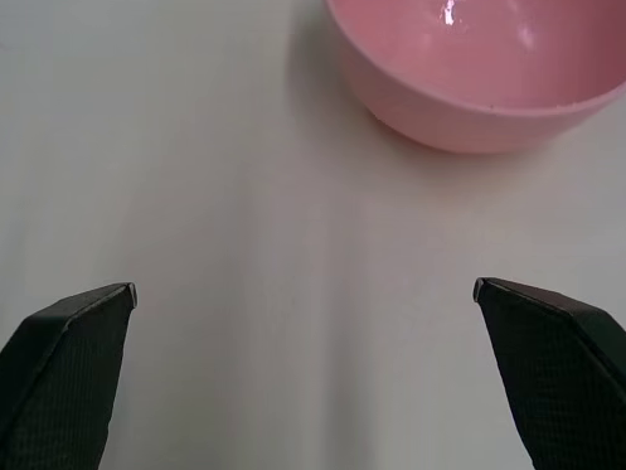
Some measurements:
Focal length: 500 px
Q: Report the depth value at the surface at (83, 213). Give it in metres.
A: approx. 0.221 m
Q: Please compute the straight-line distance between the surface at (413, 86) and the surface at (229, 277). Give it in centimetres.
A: approx. 10.4 cm
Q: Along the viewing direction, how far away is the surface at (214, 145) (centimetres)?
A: approx. 24.2 cm
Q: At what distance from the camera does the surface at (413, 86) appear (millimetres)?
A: approx. 183 mm
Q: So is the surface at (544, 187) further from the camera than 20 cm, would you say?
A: yes
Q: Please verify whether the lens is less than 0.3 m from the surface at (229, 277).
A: yes
